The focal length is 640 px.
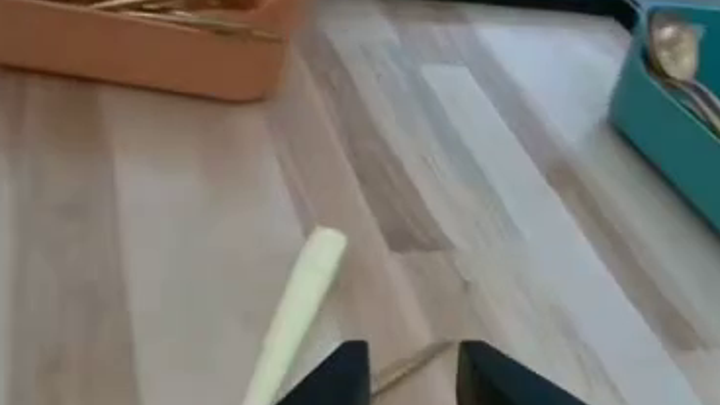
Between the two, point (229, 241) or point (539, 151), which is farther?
point (539, 151)

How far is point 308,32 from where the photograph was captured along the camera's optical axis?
48.5 cm

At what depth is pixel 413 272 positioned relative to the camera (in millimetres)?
327

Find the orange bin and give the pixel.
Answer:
[124,57]

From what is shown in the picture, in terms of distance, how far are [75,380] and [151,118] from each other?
0.567ft

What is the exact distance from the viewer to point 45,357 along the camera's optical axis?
0.802 feet

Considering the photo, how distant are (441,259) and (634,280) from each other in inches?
4.75

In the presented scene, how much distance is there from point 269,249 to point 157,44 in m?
0.136

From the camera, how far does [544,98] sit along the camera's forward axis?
0.500m

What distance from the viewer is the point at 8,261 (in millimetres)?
273

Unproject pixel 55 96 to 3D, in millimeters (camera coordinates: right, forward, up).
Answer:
(-170, 360, 59)

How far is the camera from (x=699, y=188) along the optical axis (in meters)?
0.421

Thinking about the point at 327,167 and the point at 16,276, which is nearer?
the point at 16,276

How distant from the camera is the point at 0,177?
12.11 inches

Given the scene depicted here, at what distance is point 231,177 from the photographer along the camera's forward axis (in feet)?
1.137

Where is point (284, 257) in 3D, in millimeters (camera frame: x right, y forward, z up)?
(-37, 314, -27)

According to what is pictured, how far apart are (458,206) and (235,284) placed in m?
0.146

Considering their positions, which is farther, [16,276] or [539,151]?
[539,151]
